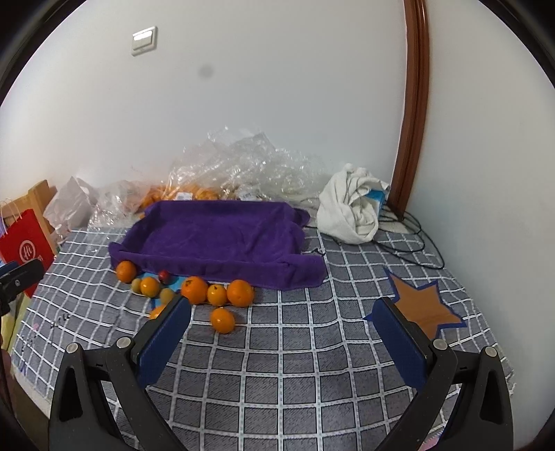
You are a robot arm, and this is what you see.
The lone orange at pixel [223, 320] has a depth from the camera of 252 mm.
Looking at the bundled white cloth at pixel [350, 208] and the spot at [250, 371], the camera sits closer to the spot at [250, 371].
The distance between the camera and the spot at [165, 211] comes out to 472 mm.
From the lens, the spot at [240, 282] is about 296 mm away.
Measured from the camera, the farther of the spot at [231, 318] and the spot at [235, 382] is the spot at [231, 318].
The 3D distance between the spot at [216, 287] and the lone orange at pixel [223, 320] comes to 54 mm.
